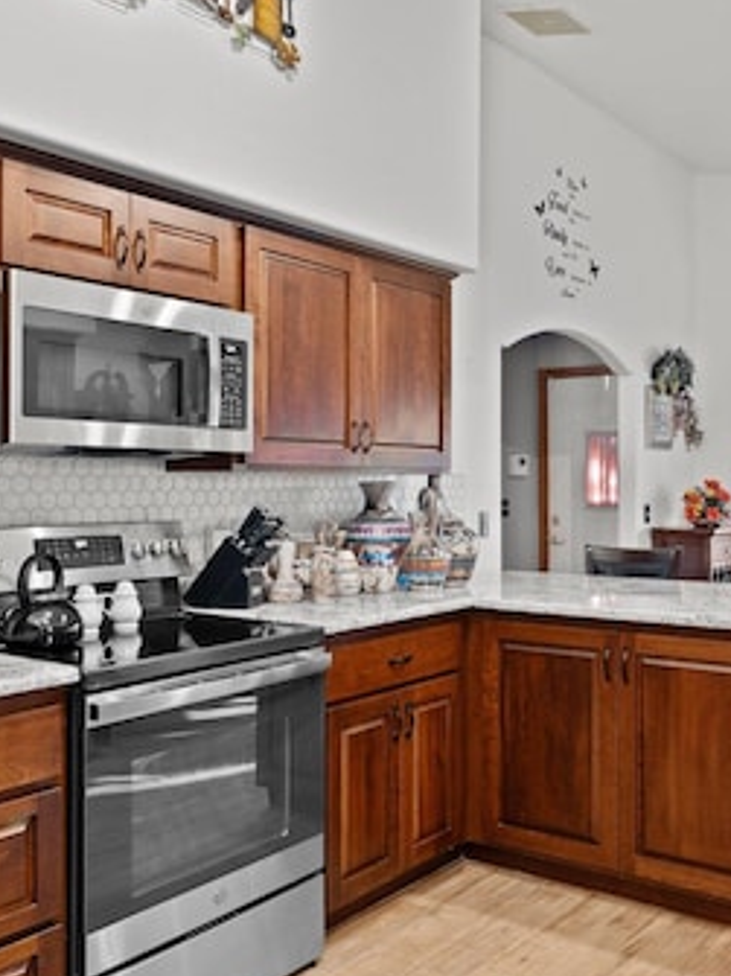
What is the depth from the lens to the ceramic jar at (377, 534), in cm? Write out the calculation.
Edges: (397, 479), (363, 566)
True size across the line of sight: about 30.6 cm
Size in pixels = sqrt((397 - 363)^2 + (566 - 479)^2) = 93 px
Focal length: about 1180 px
Depth = focal length * true size / size in pixels = 1180 * 30.6 / 93 = 388.3 cm
